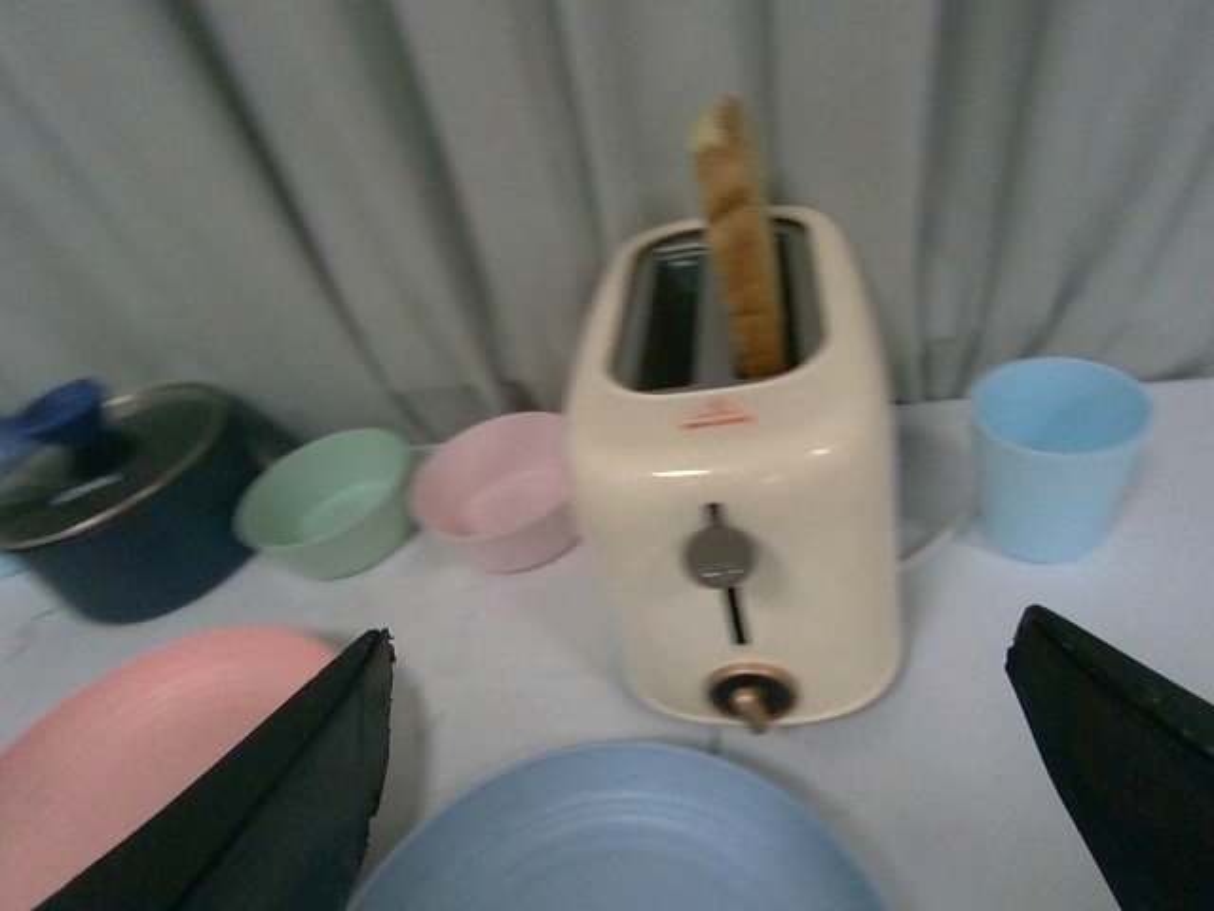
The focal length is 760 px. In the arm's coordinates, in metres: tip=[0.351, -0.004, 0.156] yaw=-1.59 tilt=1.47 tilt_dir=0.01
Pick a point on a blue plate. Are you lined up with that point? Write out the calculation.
Blue plate: pixel (604, 826)
Where the gripper would land if it went straight down: below the image
Gap right in the image ≈ -0.064 m
Gap up in the image ≈ 0.102 m
Image right, in the arm's axes = (cos(yaw), sin(yaw)) = (cos(-1.59), sin(-1.59)) = (-0.019, -1.000)
Image up, in the arm's axes = (-sin(yaw), cos(yaw)) = (1.000, -0.019)
Move = gap right * image right + gap up * image up = -0.064 * (-0.019, -1.000) + 0.102 * (1.000, -0.019) = (0.103, 0.062) m
Target = tip + move = (0.351, -0.004) + (0.103, 0.062) = (0.454, 0.058) m
Length of the move = sqrt(0.103^2 + 0.062^2) = 0.120 m
Lined up (within 0.02 m)? 0.120 >= 0.02, so no
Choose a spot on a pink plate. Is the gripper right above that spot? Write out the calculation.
Pink plate: pixel (116, 750)
Where the gripper would land if it went straight down: below the image
Gap right in the image ≈ -0.338 m
Gap up in the image ≈ 0.171 m
Image right, in the arm's axes = (cos(yaw), sin(yaw)) = (cos(-1.59), sin(-1.59)) = (-0.019, -1.000)
Image up, in the arm's axes = (-sin(yaw), cos(yaw)) = (1.000, -0.019)
Move = gap right * image right + gap up * image up = -0.338 * (-0.019, -1.000) + 0.171 * (1.000, -0.019) = (0.177, 0.335) m
Target = tip + move = (0.351, -0.004) + (0.177, 0.335) = (0.528, 0.331) m
Length of the move = sqrt(0.177^2 + 0.335^2) = 0.379 m
Lined up (within 0.02 m)? 0.379 >= 0.02, so no
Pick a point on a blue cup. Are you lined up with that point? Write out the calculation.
Blue cup: pixel (1059, 422)
Where the gripper would land if it went straight down: below the image
Gap right in the image ≈ 0.181 m
Gap up in the image ≈ 0.250 m
Image right, in the arm's axes = (cos(yaw), sin(yaw)) = (cos(-1.59), sin(-1.59)) = (-0.019, -1.000)
Image up, in the arm's axes = (-sin(yaw), cos(yaw)) = (1.000, -0.019)
Move = gap right * image right + gap up * image up = 0.181 * (-0.019, -1.000) + 0.250 * (1.000, -0.019) = (0.247, -0.186) m
Target = tip + move = (0.351, -0.004) + (0.247, -0.186) = (0.598, -0.190) m
Length of the move = sqrt(0.247^2 + (-0.186)^2) = 0.309 m
Lined up (within 0.02 m)? 0.309 >= 0.02, so no
